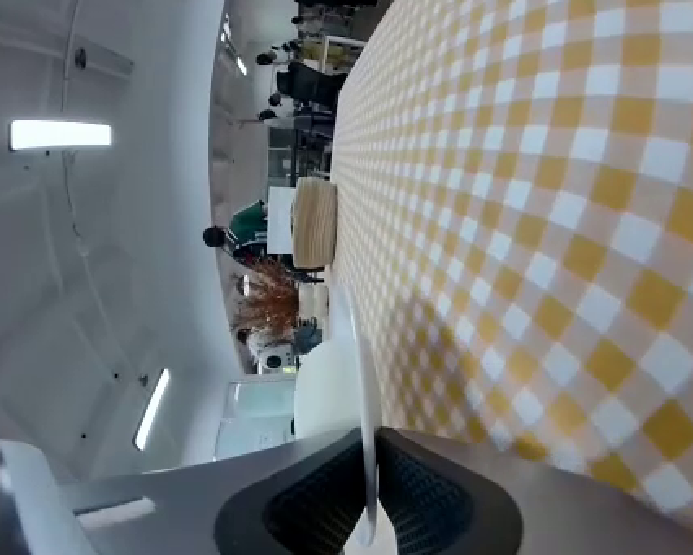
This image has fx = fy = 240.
Is the point at [524, 163] or is the point at [160, 352] the farther one from the camera?
the point at [160, 352]
What distance separates the point at [269, 358] from the point at [199, 391]?
2.32 meters
Which is further off, the point at [269, 358] or the point at [222, 298]?
the point at [222, 298]
Camera-to-point at [508, 147] range?
0.08 meters
Please identify which of the point at [199, 391] and the point at [384, 256] is nearest the camera.
the point at [384, 256]
distance the point at [508, 147] and the point at [222, 298]
4.29 meters
